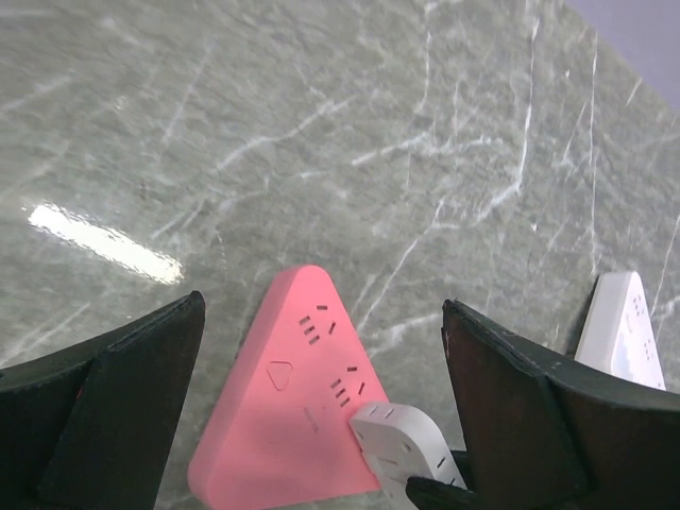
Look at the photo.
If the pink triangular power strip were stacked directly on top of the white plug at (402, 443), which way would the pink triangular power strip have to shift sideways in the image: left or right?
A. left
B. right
B. right
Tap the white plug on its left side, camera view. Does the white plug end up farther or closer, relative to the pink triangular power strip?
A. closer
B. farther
B. farther
